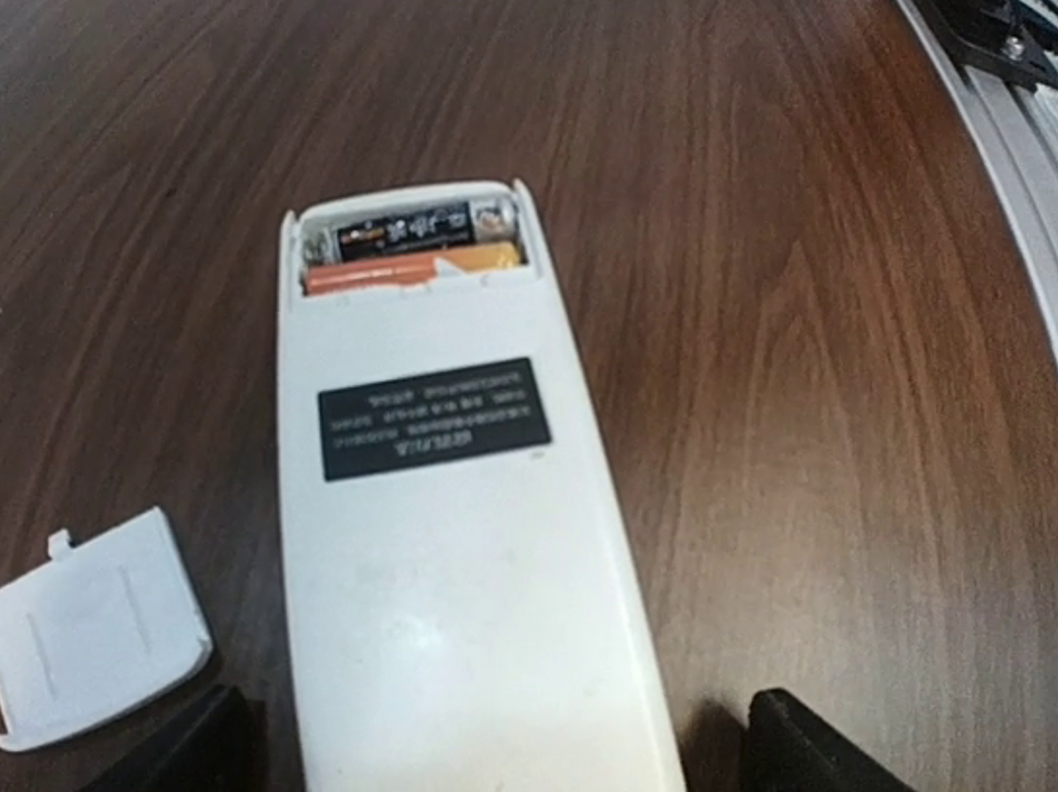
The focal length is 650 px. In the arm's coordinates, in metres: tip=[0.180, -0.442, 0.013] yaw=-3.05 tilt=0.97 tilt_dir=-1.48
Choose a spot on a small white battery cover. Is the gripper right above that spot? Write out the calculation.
Small white battery cover: pixel (93, 634)
Spot straight below the gripper: (499, 730)
Offset right in the image ≈ -0.074 m
Offset up in the image ≈ 0.010 m
Image right, in the arm's axes = (cos(yaw), sin(yaw)) = (cos(-3.05), sin(-3.05)) = (-0.996, -0.091)
Image up, in the arm's axes = (-sin(yaw), cos(yaw)) = (0.091, -0.996)
Move = offset right × image right + offset up × image up = -0.074 × (-0.996, -0.091) + 0.010 × (0.091, -0.996) = (0.075, -0.003) m
Target = tip + move = (0.180, -0.442) + (0.075, -0.003) = (0.255, -0.445) m
Distance to move = √(0.075² + (-0.003)²) = 0.075 m
Lined up (within 0.02 m)? 0.075 ≥ 0.02, so no
